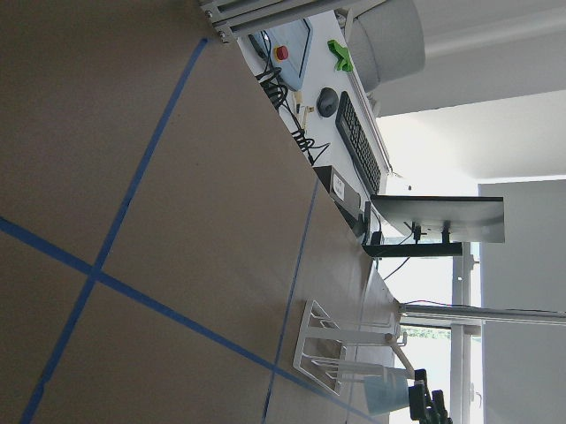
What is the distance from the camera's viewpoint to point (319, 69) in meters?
1.166

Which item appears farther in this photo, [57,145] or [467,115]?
[467,115]

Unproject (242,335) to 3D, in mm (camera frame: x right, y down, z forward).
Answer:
(-60, 179, 609)

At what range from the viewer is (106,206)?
0.412 m

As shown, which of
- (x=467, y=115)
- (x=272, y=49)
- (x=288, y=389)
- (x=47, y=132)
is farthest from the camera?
(x=467, y=115)

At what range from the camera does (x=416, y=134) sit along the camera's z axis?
2486mm

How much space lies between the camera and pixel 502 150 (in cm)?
245.3

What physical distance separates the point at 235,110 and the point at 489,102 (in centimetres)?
195.5

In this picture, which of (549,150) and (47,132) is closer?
(47,132)

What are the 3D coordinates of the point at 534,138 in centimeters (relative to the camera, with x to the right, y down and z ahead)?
(141.3, -42.9, 230.7)

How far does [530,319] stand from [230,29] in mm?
1198

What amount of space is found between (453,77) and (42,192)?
93.32 inches

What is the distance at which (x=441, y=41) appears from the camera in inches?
90.09

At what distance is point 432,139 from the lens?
8.168 ft

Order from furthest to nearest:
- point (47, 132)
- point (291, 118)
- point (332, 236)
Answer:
1. point (291, 118)
2. point (332, 236)
3. point (47, 132)

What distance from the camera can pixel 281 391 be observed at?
705mm

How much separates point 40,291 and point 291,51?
781 mm

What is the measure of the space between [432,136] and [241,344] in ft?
7.215

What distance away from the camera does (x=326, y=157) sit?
1.192 metres

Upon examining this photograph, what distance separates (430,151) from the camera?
2.601 m

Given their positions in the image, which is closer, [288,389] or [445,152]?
[288,389]

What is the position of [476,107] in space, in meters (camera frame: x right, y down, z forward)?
(1.029, -0.572, 2.192)

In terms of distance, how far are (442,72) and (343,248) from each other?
1.766m
